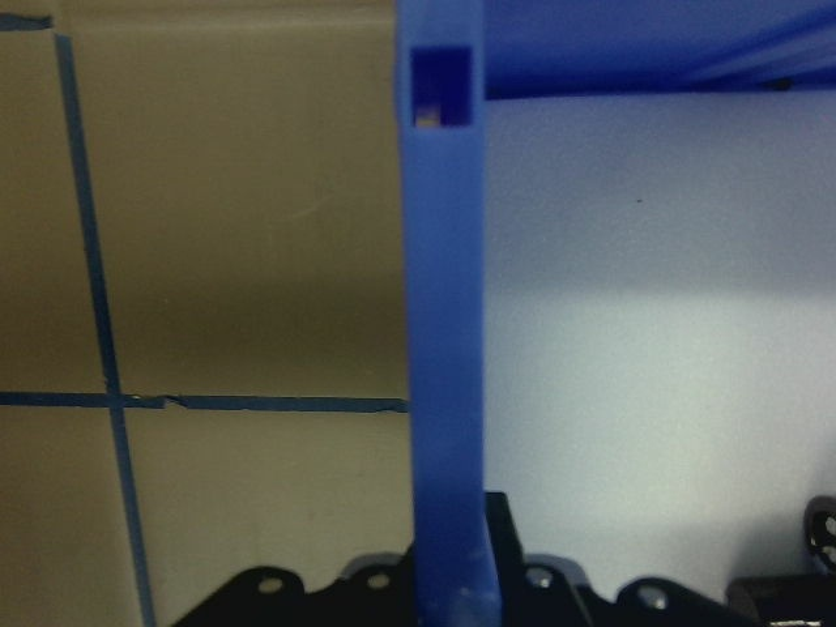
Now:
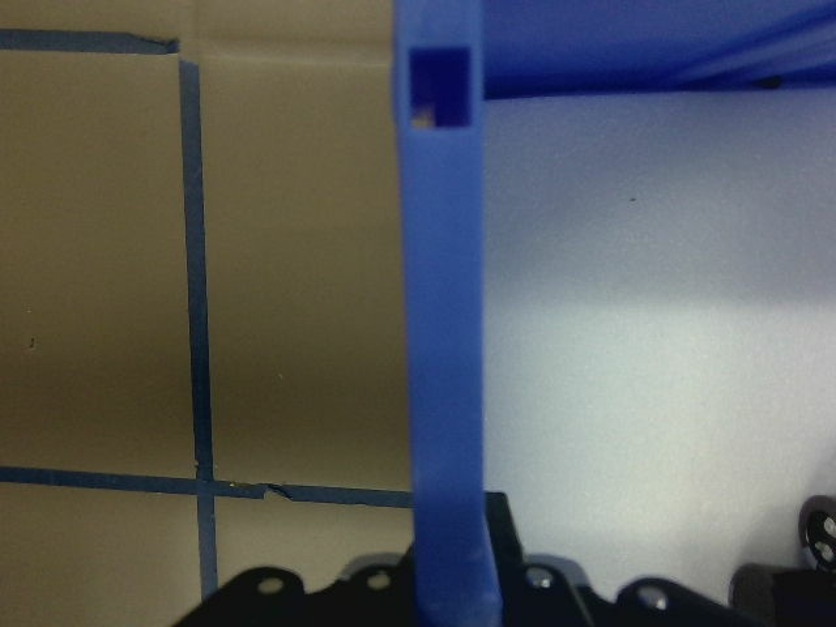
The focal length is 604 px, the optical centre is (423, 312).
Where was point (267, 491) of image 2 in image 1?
[166, 402]
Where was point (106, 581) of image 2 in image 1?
[42, 486]
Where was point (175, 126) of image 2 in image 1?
[56, 90]
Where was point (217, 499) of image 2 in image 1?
[125, 410]
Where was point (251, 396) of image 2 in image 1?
[144, 320]
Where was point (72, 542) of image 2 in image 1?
[11, 454]
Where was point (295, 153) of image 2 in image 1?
[157, 107]
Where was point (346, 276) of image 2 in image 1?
[211, 211]
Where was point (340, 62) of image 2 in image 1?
[186, 25]
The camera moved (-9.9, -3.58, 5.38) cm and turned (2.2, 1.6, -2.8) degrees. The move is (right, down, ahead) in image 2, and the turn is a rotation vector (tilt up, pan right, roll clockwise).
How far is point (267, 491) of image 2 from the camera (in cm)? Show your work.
In image 1: (166, 402)
Lens distortion: small
With the camera's turn undone = (166, 402) rotated by (-2.2, -1.6, 2.8) degrees = (139, 414)
Parallax in x = 139 - 267 = -128 px
Pixels from centre = 139 - 423 = -284 px
Depth = (focal length * move right - pixels from centre * move ahead) / parallax = (604 * (-9.9) - (-284) * 5.38) / (-128) = (-5979.6 - (-1527.92)) / (-128) = -4451.68 / (-128) = 34.8 cm
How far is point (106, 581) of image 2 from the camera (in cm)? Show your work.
In image 1: (42, 486)
Lens distortion: small
With the camera's turn undone = (42, 486) rotated by (-2.2, -1.6, 2.8) degrees = (4, 495)
Parallax in x = 4 - 106 = -102 px
Pixels from centre = 4 - 423 = -419 px
Depth = (focal length * move right - pixels from centre * move ahead) / parallax = (604 * (-9.9) - (-419) * 5.38) / (-102) = (-5979.6 - (-2254.22)) / (-102) = -3725.38 / (-102) = 36.5 cm
